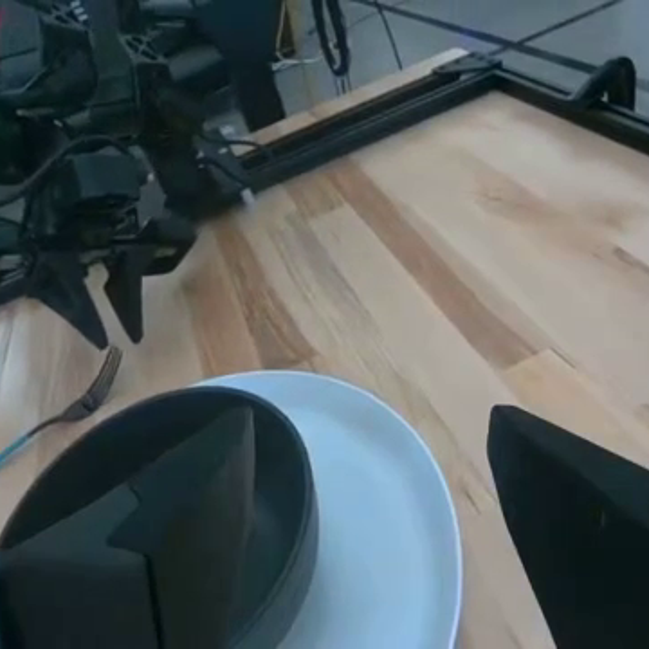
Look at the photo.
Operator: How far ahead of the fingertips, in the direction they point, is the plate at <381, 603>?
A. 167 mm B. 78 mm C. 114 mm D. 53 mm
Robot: C. 114 mm
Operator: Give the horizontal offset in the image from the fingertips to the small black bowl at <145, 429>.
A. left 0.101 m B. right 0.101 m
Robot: A. left 0.101 m
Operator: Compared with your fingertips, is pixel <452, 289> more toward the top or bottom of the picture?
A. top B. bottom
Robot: A. top
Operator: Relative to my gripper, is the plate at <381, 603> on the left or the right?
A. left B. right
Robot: B. right
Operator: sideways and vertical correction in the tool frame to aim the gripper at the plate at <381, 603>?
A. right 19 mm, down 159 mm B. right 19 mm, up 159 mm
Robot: A. right 19 mm, down 159 mm
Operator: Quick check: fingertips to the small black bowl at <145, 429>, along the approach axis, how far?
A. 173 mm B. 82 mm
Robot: A. 173 mm
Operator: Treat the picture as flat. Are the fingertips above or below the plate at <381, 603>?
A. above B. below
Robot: A. above
